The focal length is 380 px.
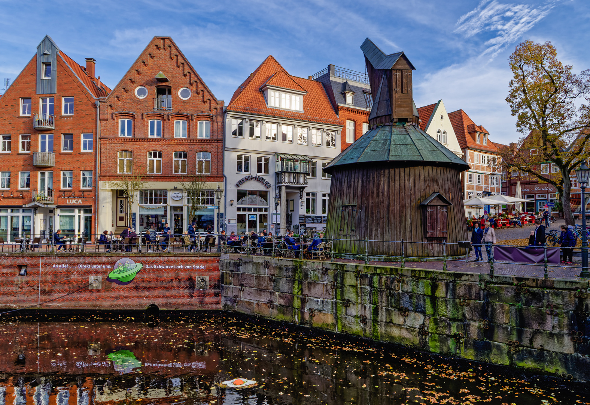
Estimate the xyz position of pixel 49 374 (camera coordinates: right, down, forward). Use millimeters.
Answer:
(-6880, 4805, 10570)

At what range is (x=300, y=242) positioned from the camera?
16656 mm

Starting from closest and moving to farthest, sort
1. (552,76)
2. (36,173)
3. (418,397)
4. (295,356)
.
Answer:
(418,397) < (295,356) < (552,76) < (36,173)

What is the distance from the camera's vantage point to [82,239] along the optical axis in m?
18.2

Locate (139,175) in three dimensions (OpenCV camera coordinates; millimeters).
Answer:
(-10730, -1872, 26047)

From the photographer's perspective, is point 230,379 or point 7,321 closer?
point 230,379

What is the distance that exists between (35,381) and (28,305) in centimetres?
874

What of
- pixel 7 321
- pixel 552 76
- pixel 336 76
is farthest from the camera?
pixel 336 76

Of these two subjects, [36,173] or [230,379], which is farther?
[36,173]

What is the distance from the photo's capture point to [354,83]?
1467 inches

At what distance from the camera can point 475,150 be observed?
4409cm

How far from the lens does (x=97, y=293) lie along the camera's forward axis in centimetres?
1720

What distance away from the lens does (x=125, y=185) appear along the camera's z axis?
83.3 feet

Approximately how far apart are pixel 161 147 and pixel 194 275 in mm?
13447

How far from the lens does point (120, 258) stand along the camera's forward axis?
17281 millimetres

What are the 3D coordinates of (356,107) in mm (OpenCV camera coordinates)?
(5693, -8807, 34906)

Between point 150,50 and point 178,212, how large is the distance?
11.9 meters

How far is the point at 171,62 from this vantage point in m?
27.8

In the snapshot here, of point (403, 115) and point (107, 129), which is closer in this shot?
point (403, 115)

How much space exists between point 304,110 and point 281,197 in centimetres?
803

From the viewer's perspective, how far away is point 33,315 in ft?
54.9

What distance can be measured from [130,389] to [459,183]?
49.2 ft

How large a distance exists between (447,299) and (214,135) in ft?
69.1
